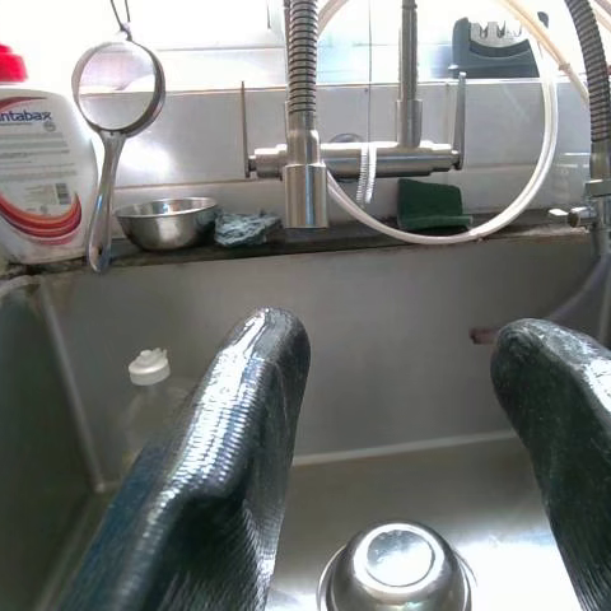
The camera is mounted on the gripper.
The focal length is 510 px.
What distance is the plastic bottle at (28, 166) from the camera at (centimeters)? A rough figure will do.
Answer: Around 39 cm.
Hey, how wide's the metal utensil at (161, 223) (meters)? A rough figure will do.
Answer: Around 0.07 m.
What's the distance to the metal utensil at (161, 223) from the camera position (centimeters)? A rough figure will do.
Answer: Around 42 cm.
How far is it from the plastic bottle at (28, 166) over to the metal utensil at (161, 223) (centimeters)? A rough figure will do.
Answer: Around 10 cm.
